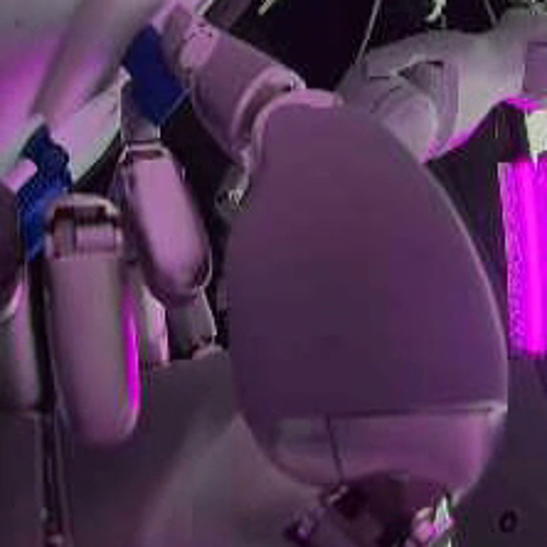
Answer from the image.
1. How far back from the lens is pixel [513, 306] (cm)?
Approx. 68.8 centimetres.
2. What is the depth value of pixel [11, 126] (cm)?
Approx. 7.7 centimetres.
3. I want to know how far pixel [476, 208] is from the camera. (in cm)
Approx. 197.7 centimetres.
